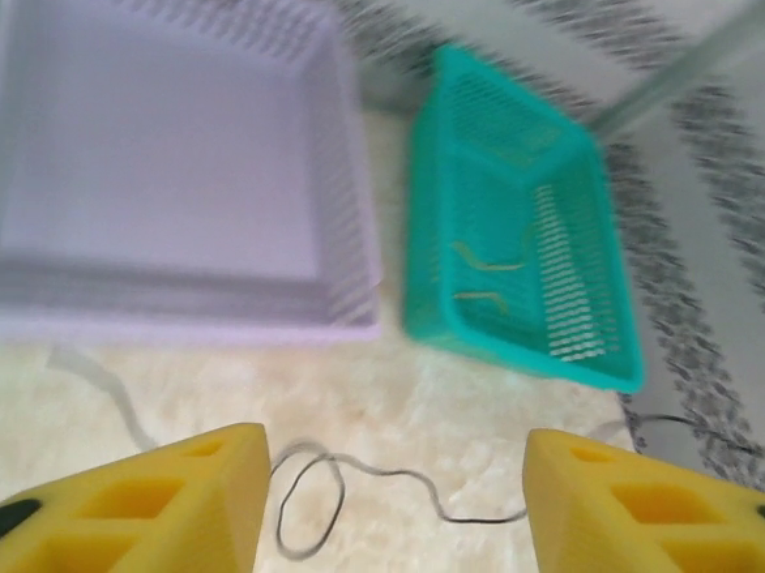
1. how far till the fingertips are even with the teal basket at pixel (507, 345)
about 0.28 m
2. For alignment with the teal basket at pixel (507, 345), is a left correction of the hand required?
no
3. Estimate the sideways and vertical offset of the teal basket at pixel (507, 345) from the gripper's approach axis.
0.09 m right and 0.17 m down
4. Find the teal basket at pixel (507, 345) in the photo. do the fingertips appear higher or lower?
lower
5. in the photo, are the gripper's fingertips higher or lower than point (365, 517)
higher
